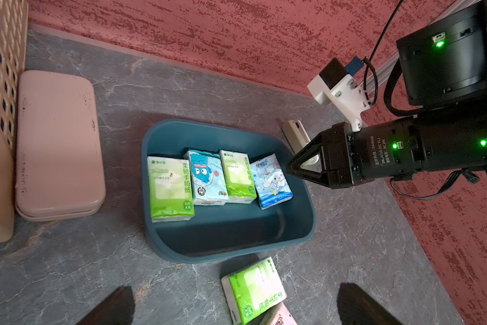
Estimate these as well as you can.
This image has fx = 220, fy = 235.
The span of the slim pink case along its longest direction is 16.4 centimetres.
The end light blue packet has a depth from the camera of 35.2 centimetres.
